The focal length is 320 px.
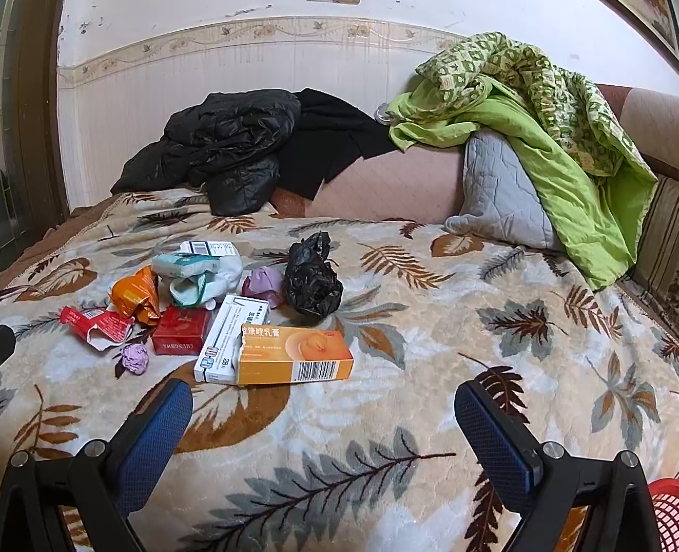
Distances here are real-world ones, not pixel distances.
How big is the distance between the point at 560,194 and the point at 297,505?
777 mm

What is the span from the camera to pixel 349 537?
0.505 feet

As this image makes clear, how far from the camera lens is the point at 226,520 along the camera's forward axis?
5.98 inches

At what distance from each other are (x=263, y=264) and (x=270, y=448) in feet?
1.061

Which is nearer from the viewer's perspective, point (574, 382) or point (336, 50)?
point (574, 382)

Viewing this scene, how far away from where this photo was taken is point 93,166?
2.954ft

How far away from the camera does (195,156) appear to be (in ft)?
2.178

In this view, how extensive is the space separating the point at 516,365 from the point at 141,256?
1.948 ft

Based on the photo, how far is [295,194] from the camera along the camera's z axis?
740 millimetres

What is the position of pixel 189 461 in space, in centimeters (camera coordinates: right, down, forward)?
(-11.0, 13.7, 18.4)

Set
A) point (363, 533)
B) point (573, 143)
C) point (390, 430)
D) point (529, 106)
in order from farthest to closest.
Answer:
point (529, 106), point (573, 143), point (390, 430), point (363, 533)

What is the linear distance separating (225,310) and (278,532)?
0.767ft

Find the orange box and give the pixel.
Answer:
(297, 354)

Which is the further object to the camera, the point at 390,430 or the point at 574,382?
the point at 574,382

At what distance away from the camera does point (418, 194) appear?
0.756 m

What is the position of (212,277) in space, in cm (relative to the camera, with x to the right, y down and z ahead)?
(-14.5, 0.0, 34.2)

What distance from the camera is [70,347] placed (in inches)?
10.20

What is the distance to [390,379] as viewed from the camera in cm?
28.7
